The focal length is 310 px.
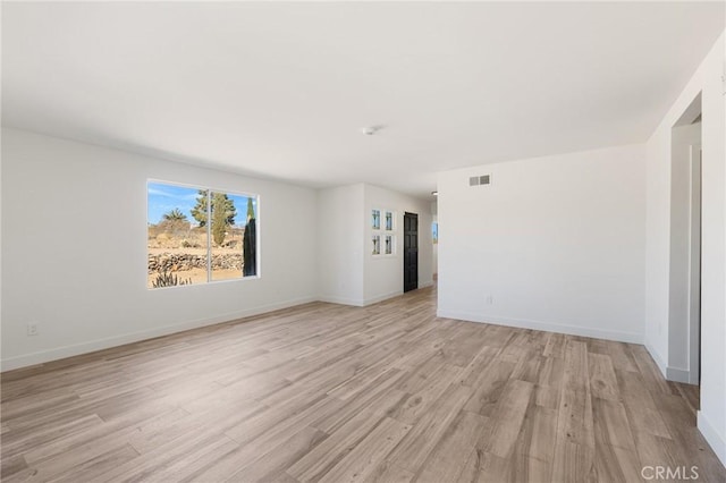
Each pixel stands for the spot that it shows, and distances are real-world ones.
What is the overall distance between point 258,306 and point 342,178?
284 cm

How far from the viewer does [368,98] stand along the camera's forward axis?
2.57 m

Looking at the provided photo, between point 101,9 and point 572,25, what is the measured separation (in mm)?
2538

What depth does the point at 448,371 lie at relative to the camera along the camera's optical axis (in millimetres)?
3014

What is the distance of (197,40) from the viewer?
5.96 feet

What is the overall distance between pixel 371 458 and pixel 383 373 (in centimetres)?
118

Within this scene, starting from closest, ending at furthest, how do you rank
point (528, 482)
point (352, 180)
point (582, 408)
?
point (528, 482) < point (582, 408) < point (352, 180)

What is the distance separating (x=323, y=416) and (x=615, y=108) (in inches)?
143

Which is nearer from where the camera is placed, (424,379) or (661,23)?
(661,23)

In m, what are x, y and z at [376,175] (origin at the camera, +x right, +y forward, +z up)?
(0.23, 5.48, 1.19)

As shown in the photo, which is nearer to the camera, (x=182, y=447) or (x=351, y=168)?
(x=182, y=447)

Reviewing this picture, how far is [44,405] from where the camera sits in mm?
2434

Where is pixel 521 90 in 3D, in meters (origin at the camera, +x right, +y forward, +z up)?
(1.27, 2.44, 1.21)

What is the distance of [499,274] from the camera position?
474 centimetres

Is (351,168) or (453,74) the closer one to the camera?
(453,74)

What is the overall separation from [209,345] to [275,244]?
2.46 metres

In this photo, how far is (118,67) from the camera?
6.89 feet

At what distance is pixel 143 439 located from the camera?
78.4 inches

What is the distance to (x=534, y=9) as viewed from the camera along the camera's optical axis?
159 cm

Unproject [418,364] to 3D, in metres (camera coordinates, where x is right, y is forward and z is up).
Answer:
(0.58, 3.19, -1.29)

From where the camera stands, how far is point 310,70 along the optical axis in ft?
7.08

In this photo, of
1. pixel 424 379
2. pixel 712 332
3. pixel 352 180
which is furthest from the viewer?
pixel 352 180

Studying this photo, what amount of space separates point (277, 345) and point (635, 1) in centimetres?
420
